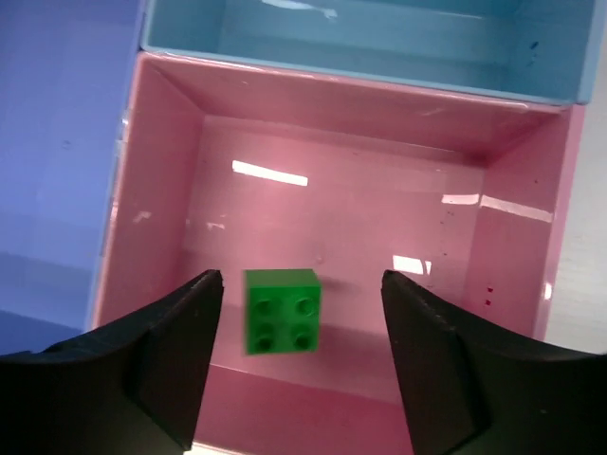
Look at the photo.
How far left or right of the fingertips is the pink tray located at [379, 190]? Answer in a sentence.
Taken left-right from the claw, the pink tray located at [379, 190] is located 4.3 cm to the right.
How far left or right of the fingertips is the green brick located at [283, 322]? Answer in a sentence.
Taken left-right from the claw, the green brick located at [283, 322] is located 0.8 cm to the left.
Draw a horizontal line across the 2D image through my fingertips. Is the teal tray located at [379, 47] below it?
No.
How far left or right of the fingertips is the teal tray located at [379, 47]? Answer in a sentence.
Taken left-right from the claw, the teal tray located at [379, 47] is located 4.3 cm to the right.
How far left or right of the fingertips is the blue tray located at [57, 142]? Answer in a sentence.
Taken left-right from the claw, the blue tray located at [57, 142] is located 14.9 cm to the left.
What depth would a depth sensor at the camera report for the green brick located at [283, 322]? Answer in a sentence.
Looking through the camera, the green brick located at [283, 322] is about 18.1 cm away.
